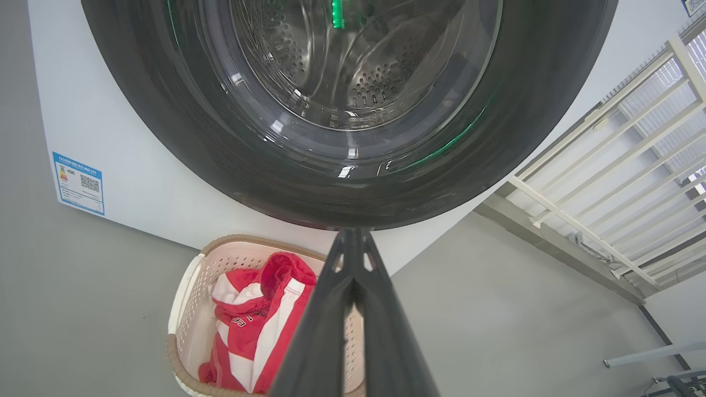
Depth estimate for the surface at (648, 119), please.
[A] 161.1 cm
[B] 233.7 cm
[C] 111.1 cm
C
Which lies at the greater depth: the surface at (408, 96) or the surface at (174, 207)?
[A] the surface at (408, 96)
[B] the surface at (174, 207)
B
Checking: how far is the surface at (105, 166) from my camera right now?
[A] 78.7 cm
[B] 160.7 cm
[C] 38.5 cm
C
depth of the surface at (80, 69)
[A] 51.2 cm
[B] 89.0 cm
[C] 29.5 cm
[D] 154.7 cm
C
Tell me how far into the scene the surface at (592, 208) sits, measured from the camera.
[A] 147.7 cm
[B] 72.0 cm
[C] 35.1 cm
A
How far is the surface at (144, 95) from where the picture was taken?
[A] 16.4 cm
[B] 28.4 cm
B
